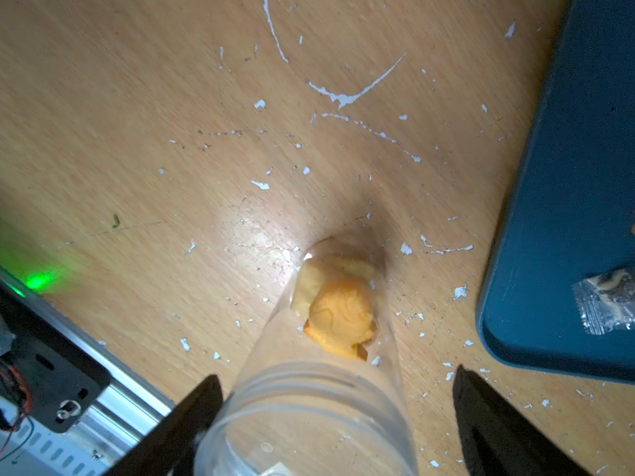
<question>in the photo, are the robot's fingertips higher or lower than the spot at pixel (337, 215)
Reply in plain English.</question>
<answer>The robot's fingertips are lower in the photo.</answer>
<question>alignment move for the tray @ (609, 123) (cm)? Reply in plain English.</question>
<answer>Roughly 15.9 cm to the right and 7.3 cm up.</answer>
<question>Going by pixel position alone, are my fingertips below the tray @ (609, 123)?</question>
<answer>Yes.</answer>
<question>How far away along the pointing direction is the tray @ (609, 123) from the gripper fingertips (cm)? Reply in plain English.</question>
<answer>It's 10.5 cm.</answer>
